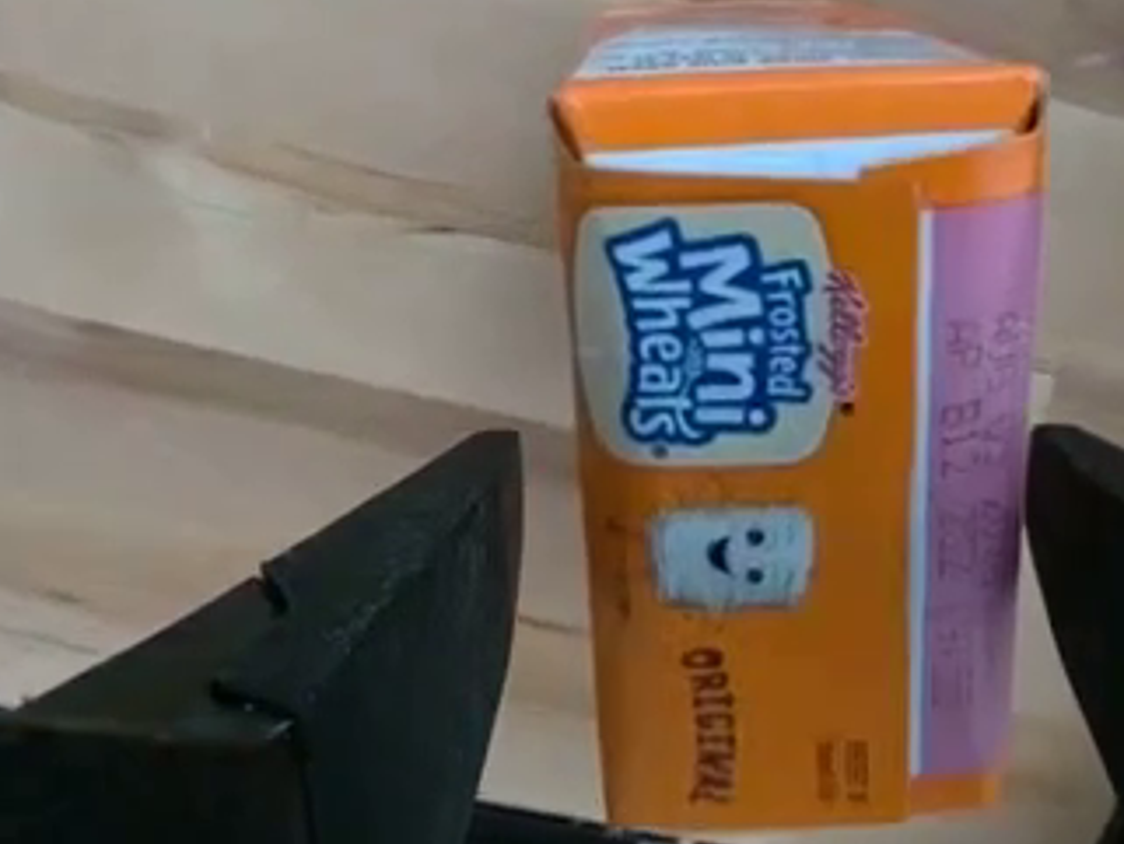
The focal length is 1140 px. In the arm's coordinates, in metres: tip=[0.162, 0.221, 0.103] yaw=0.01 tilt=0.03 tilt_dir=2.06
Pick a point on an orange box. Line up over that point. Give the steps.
Orange box: pixel (803, 152)
Where the gripper would land: (789, 470)
Gap right in the picture ≈ -0.001 m
Gap up in the picture ≈ 0.032 m
Picture right, in the arm's axes = (cos(yaw), sin(yaw)) = (cos(0.01), sin(0.01)) = (1.000, 0.010)
Picture up, in the arm's axes = (-sin(yaw), cos(yaw)) = (-0.010, 1.000)
Move = gap right × picture right + gap up × picture up = -0.001 × (1.000, 0.010) + 0.032 × (-0.010, 1.000) = (-0.001, 0.032) m
Goal = tip + move = (0.162, 0.221) + (-0.001, 0.032) = (0.161, 0.253) m
Distance to move = √((-0.001)² + 0.032²) = 0.032 m
Lined up to begin with (within 0.02 m)? 0.032 ≥ 0.02, so no
